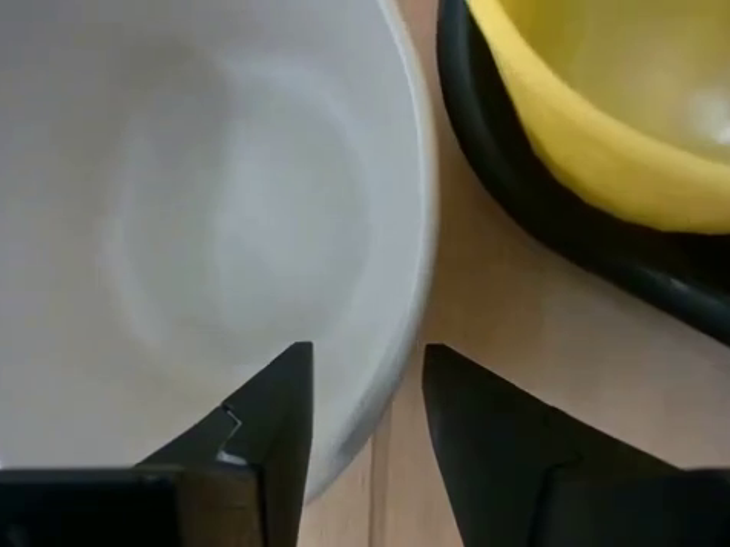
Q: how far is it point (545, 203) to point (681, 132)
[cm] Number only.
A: 4.1
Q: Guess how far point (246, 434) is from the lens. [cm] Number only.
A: 6.4
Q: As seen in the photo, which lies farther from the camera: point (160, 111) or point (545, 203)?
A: point (160, 111)
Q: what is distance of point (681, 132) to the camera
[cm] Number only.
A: 14.4
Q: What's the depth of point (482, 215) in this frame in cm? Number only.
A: 16.8
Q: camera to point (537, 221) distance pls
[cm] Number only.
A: 14.8
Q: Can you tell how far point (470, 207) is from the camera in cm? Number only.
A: 16.9
